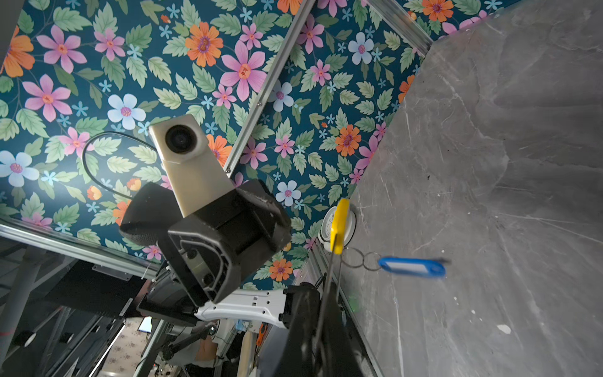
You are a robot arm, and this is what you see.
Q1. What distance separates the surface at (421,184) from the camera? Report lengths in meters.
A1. 0.465 meters

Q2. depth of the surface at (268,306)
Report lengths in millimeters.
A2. 444 millimeters

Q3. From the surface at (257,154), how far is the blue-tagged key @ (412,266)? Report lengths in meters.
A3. 0.525 meters

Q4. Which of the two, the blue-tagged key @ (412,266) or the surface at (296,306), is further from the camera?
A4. the blue-tagged key @ (412,266)

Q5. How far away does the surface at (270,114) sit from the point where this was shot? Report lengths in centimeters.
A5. 67.0 centimeters

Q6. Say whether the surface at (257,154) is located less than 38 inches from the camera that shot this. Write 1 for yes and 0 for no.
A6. 1

